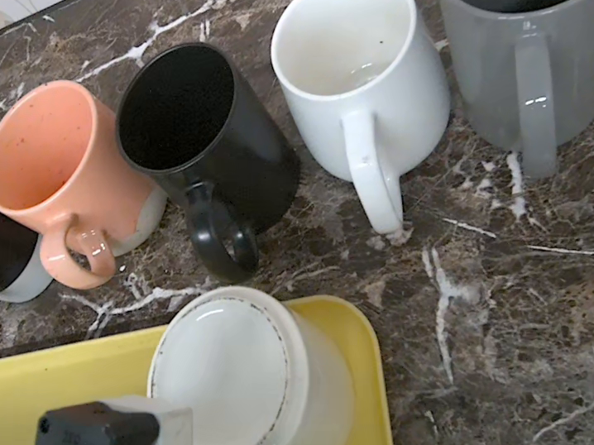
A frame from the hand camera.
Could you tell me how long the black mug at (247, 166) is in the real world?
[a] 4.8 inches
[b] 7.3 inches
[a]
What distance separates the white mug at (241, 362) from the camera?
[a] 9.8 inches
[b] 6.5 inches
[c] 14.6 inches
[a]
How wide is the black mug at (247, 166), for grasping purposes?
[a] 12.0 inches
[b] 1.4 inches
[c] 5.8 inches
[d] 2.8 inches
[d]
